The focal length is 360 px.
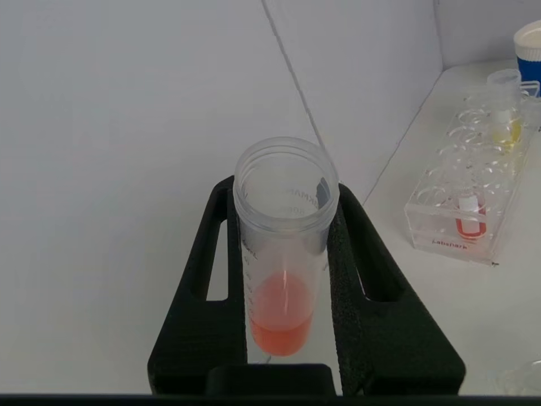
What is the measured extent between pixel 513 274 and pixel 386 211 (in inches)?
6.35

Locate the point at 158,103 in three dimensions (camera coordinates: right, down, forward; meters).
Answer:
(-0.087, -0.077, 0.276)

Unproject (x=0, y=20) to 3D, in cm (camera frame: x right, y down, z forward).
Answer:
(-15.4, -10.4, 19.5)

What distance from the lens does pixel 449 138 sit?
17.88 inches

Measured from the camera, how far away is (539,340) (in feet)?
1.115

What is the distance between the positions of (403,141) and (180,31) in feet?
1.361

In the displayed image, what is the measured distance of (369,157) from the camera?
527mm

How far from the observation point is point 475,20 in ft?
1.982

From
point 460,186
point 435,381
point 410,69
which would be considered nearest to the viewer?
point 435,381

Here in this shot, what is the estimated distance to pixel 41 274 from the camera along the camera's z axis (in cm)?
23.5

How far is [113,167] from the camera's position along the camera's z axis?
0.851 ft

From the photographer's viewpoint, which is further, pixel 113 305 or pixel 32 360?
pixel 113 305

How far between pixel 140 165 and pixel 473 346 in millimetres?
343

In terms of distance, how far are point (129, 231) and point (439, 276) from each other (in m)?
0.332

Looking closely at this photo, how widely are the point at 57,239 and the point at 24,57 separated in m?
0.117

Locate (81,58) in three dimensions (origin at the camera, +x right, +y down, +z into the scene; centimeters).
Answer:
(-12.4, -9.5, 23.0)

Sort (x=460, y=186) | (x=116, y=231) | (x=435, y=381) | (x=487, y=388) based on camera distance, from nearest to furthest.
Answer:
1. (x=435, y=381)
2. (x=116, y=231)
3. (x=487, y=388)
4. (x=460, y=186)

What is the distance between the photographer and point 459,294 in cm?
39.3

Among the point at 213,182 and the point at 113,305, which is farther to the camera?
the point at 213,182

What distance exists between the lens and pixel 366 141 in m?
0.512

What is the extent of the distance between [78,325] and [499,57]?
28.67 inches

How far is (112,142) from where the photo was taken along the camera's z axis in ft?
0.838

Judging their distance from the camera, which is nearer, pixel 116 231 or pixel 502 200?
pixel 116 231
